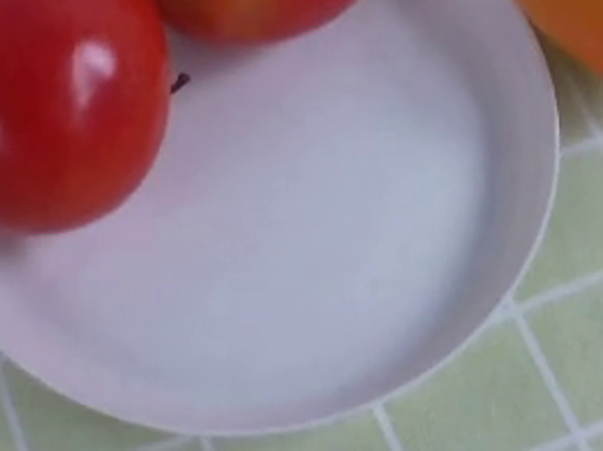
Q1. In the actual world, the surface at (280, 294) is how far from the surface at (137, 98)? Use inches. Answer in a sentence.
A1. In the real scene, the surface at (280, 294) and the surface at (137, 98) are separated by 3.0 inches, point to point.

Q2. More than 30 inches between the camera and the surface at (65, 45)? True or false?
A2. false

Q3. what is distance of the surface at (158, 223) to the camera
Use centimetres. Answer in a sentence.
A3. The surface at (158, 223) is at a depth of 41.8 centimetres.

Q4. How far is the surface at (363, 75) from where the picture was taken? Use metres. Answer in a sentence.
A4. The camera sees the surface at (363, 75) at a depth of 0.436 metres.

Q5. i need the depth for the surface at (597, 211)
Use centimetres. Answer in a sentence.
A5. The surface at (597, 211) is at a depth of 41.8 centimetres.

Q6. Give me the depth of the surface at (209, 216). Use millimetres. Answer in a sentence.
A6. The depth of the surface at (209, 216) is 418 millimetres.

